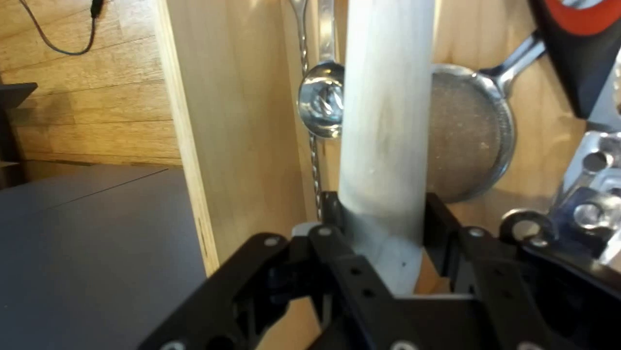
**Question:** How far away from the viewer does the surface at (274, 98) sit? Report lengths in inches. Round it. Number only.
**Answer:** 9

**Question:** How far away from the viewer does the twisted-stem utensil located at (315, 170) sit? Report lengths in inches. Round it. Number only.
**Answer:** 10

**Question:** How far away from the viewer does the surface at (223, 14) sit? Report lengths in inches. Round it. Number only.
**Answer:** 7

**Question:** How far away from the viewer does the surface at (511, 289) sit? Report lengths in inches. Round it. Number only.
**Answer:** 4

